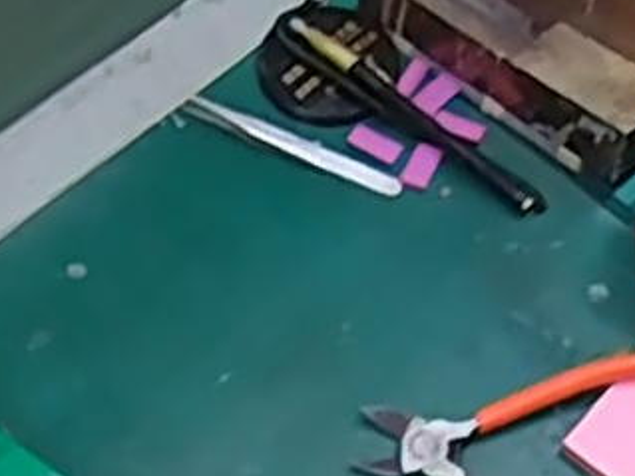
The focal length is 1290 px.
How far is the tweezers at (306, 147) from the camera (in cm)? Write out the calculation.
Edges: (187, 101), (402, 191)
Real size across the line of sight ≈ 11.1 cm
Apparent size = √((402 - 187)² + (191 - 101)²) = 233 px
Distance = focal length · real size / apparent size = 1290 · 11.1 / 233 = 61.5 cm
